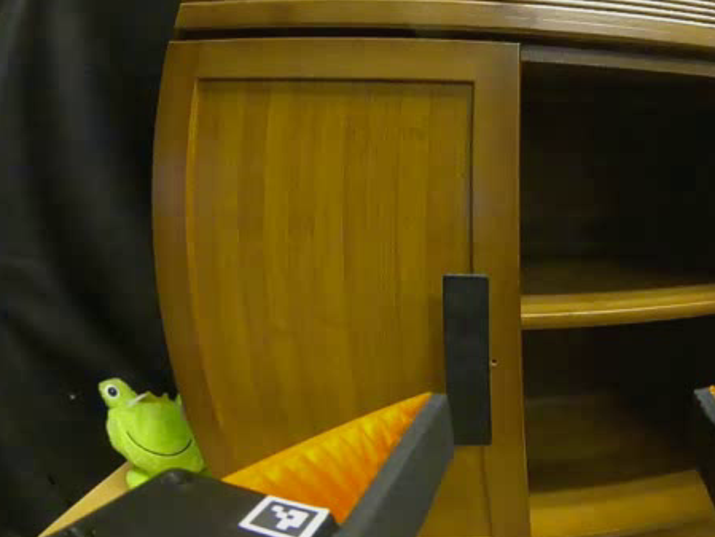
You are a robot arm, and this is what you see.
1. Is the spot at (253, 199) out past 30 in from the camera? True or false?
False
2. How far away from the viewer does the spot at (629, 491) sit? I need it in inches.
19.3 in
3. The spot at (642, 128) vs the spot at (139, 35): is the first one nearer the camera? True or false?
True
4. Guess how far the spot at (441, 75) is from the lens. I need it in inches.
13.0 in
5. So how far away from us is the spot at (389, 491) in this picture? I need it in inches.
4.4 in
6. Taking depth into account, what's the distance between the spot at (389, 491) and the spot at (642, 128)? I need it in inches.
27.8 in
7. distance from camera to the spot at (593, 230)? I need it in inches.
26.6 in
